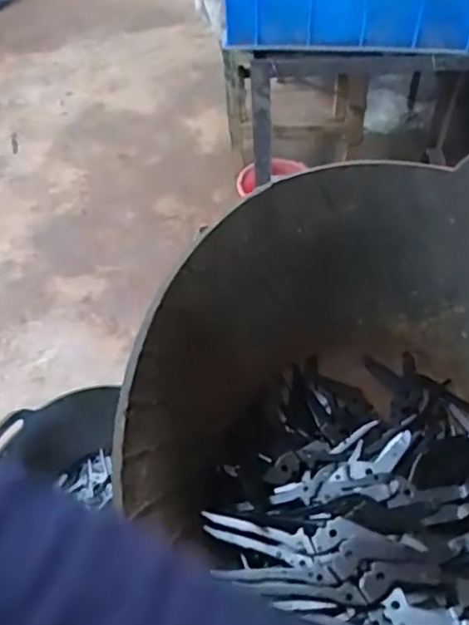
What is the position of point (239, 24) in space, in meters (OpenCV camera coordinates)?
(0.010, -0.522, 1.021)

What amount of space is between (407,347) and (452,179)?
7.53 inches

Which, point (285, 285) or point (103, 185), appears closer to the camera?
point (285, 285)

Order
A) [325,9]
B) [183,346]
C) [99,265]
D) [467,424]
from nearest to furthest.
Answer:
[183,346], [467,424], [325,9], [99,265]

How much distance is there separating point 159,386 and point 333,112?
6.105ft

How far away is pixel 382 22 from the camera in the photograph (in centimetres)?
100.4

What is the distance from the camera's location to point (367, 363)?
0.622m

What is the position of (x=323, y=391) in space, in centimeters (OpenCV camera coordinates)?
(9.2, 8.0, 59.5)

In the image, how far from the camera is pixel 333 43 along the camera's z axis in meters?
1.048

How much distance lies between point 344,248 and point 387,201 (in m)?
0.062

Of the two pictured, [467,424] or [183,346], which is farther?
[467,424]

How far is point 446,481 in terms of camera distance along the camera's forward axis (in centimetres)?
47.0

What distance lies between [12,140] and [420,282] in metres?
1.952

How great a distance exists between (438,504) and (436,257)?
0.224 m

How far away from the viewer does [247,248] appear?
21.06 inches

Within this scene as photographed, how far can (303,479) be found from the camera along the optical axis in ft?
1.596

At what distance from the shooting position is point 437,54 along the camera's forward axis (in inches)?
40.13

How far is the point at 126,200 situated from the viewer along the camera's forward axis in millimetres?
1856

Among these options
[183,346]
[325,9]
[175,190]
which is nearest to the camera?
[183,346]

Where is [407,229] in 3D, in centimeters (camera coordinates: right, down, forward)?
(16.4, -7.9, 54.0)

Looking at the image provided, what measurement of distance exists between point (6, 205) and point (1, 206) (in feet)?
0.113

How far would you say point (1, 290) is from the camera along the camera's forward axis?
166.7 centimetres

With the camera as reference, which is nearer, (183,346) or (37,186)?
(183,346)
